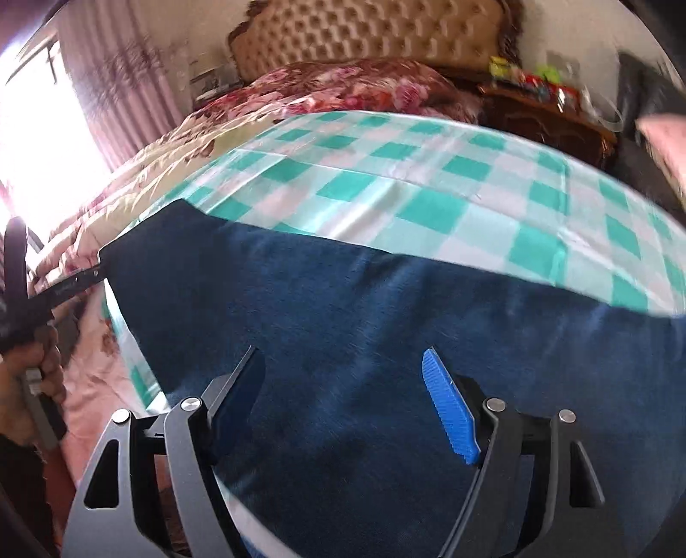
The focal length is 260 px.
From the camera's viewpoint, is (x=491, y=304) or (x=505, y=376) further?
(x=491, y=304)

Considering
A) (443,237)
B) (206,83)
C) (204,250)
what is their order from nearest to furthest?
(443,237), (204,250), (206,83)

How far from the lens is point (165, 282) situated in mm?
242

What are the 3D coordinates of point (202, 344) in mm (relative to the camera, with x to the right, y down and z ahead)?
(-117, 49, 191)

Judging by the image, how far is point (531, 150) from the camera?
0.999ft

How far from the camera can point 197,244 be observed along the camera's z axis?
27.7 cm

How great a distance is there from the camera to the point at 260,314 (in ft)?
0.656

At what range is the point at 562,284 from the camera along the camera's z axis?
0.164 metres

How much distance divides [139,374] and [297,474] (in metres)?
0.192

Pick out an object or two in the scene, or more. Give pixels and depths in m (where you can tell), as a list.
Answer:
- green-and-white checked cloth [429,202]: 0.255 m
- bright window [43,142]
- floral quilt [180,163]: 0.527 m

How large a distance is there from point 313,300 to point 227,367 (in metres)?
0.083

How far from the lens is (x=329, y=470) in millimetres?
119

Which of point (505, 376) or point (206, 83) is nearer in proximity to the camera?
point (505, 376)

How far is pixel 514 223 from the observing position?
0.215 metres

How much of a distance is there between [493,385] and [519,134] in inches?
38.74

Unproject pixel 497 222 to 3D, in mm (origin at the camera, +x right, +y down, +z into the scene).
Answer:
(147, -60, 221)

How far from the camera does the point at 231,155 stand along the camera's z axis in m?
0.462

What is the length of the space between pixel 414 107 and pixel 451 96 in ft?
0.722
